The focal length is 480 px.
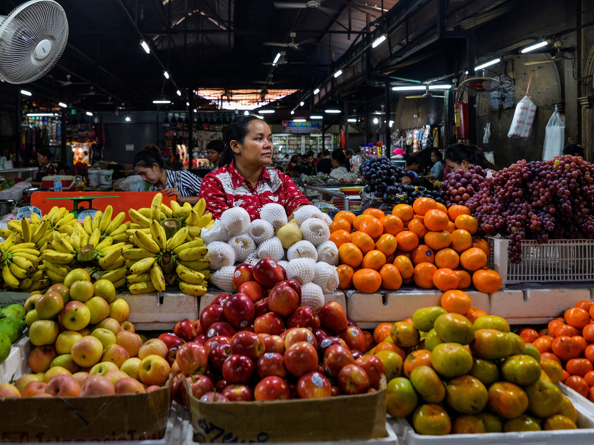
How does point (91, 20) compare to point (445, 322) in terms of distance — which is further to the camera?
point (91, 20)

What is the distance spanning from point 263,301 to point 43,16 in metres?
2.92

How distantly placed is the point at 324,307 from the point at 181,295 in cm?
73

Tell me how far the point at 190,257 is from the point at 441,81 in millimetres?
10022

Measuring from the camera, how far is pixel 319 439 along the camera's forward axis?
1.50 m

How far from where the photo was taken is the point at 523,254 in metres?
2.51

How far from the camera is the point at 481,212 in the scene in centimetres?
262

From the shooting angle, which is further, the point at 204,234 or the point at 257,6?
the point at 257,6

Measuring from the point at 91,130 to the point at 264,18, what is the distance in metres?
11.5

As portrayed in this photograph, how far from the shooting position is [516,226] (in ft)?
7.94

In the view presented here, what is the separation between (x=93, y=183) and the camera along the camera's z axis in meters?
8.04

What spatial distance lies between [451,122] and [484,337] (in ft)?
34.0

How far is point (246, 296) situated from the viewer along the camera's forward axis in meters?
1.96

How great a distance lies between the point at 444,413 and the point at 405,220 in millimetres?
1280

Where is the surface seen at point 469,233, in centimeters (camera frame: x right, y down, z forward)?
(92, 6, 255)

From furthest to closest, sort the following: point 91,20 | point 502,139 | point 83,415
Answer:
point 91,20
point 502,139
point 83,415

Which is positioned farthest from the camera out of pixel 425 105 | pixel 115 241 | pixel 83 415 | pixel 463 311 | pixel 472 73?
pixel 425 105

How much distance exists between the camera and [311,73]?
2388cm

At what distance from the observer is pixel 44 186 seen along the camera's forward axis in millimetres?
7368

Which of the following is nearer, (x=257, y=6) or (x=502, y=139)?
(x=502, y=139)

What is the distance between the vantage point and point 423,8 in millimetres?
9164

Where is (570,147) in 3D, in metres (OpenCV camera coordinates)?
(3.56, -0.98, 6.25)

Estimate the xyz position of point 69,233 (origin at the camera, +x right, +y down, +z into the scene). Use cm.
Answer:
(-126, 6, 267)
